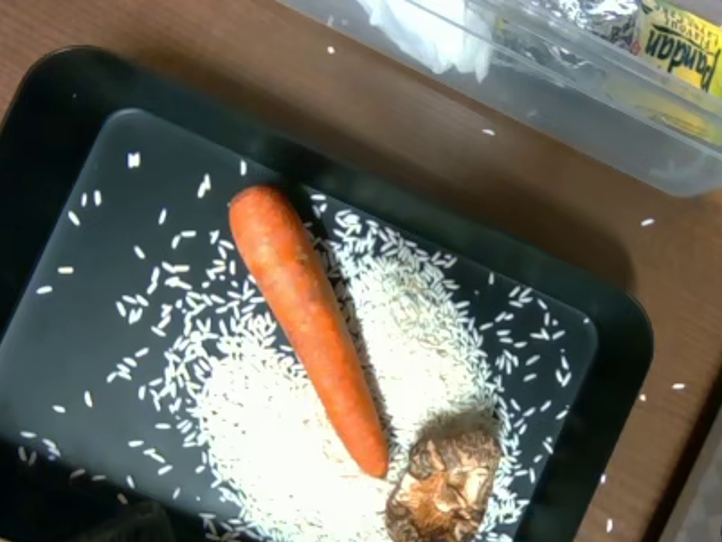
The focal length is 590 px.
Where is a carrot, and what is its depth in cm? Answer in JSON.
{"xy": [269, 231], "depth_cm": 23.9}
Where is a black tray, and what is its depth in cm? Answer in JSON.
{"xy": [76, 126], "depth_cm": 24.8}
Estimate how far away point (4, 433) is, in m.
0.26
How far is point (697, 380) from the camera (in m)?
0.29
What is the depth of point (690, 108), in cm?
19.3
